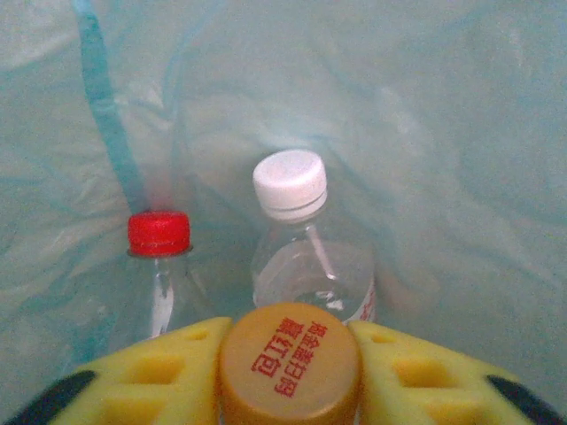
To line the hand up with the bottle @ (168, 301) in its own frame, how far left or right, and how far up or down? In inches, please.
Left: 2.5 in / down: 2.1 in.
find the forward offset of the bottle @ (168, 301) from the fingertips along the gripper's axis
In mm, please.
72 mm.
